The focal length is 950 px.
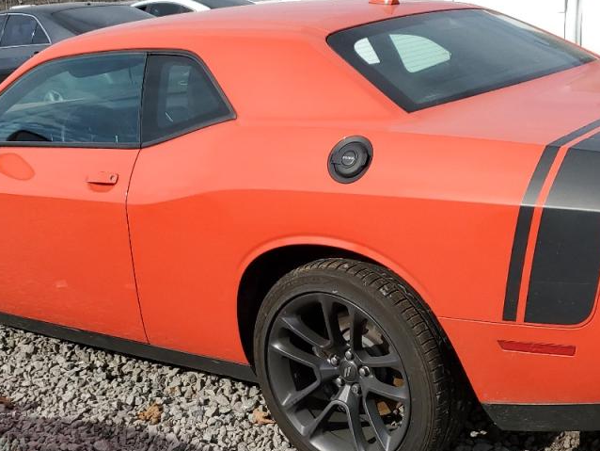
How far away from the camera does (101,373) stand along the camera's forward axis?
4.42m

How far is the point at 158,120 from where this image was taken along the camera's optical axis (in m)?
3.65

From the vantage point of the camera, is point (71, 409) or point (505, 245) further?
point (71, 409)

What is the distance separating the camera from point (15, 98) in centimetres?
429

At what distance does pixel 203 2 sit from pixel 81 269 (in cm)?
1432

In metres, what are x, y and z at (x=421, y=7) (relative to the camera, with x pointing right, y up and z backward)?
(0.51, 0.91, -3.97)

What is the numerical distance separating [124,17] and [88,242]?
25.5 ft

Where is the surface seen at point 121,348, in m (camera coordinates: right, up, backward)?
(-0.75, -0.52, -3.99)

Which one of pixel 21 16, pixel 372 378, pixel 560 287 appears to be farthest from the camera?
pixel 21 16

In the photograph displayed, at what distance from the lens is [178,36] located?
3.71 metres

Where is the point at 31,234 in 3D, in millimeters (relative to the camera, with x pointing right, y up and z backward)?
(-1128, -40, -4025)

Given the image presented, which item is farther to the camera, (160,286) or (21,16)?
(21,16)

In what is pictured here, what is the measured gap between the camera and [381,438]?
3144 mm

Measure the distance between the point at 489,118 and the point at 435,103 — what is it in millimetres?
260

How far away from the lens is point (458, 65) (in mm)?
3535

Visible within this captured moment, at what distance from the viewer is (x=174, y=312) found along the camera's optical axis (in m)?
3.63

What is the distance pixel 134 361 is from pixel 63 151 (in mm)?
1130

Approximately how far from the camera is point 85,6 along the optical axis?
11.8 m

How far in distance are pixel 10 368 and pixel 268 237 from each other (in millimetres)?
2016

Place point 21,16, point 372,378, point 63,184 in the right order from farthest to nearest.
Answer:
1. point 21,16
2. point 63,184
3. point 372,378

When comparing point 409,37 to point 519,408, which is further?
point 409,37

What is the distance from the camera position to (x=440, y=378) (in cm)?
291

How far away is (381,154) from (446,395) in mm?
775
